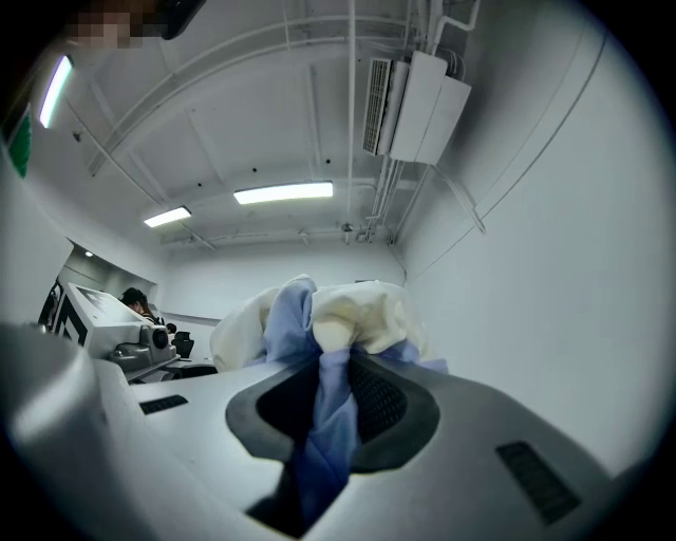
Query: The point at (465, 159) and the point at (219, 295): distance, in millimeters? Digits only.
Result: 4190
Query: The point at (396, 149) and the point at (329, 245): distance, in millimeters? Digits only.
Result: 2013
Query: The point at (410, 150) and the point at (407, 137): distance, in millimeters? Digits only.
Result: 137
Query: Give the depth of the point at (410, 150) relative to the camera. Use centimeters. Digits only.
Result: 118.1
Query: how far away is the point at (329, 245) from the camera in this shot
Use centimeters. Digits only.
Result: 298.6
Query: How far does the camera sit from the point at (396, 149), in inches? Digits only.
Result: 47.0
